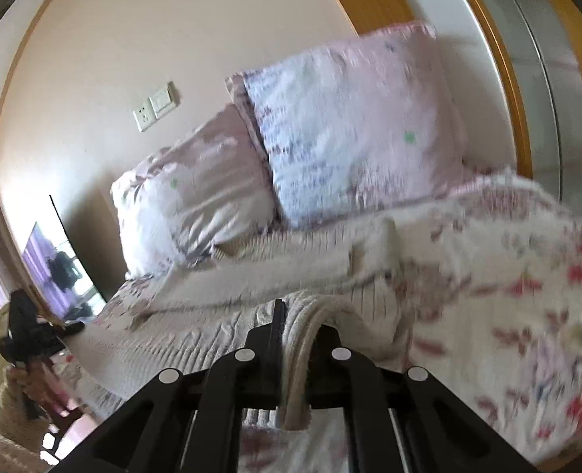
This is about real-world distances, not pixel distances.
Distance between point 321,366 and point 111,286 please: 48.5 in
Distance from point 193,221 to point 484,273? 22.0 in
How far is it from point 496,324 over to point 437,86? 17.0 in
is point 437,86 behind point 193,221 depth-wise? no
